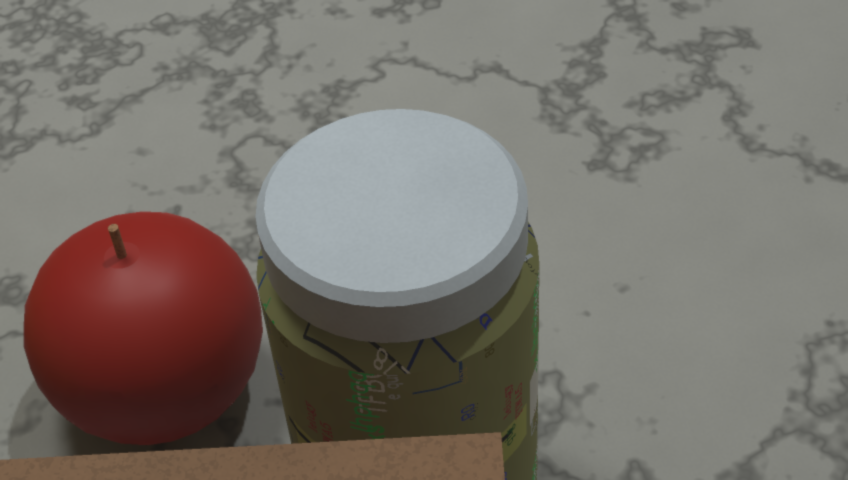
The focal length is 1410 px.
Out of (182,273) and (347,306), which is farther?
(182,273)

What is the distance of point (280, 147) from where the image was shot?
0.459 meters

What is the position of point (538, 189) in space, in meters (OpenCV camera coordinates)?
(0.036, -0.016, 0.440)

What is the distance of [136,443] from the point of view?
0.365 m

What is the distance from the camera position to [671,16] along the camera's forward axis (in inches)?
19.40

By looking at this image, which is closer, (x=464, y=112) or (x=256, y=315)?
(x=256, y=315)

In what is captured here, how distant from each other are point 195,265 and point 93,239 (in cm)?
2.8

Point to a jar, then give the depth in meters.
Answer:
(402, 284), 0.267 meters

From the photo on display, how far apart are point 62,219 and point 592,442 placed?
18.2 cm

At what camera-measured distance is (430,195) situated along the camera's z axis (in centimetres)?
28.3

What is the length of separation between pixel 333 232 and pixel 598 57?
0.739 ft

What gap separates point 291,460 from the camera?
0.233 metres

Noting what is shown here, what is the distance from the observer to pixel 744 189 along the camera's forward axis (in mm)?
435

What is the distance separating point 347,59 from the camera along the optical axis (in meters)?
0.487

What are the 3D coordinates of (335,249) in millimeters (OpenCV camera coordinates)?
(-17, 2, 274)

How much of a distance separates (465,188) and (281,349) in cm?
5.1

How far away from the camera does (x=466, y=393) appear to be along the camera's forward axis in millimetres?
289

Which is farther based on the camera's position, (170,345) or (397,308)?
(170,345)
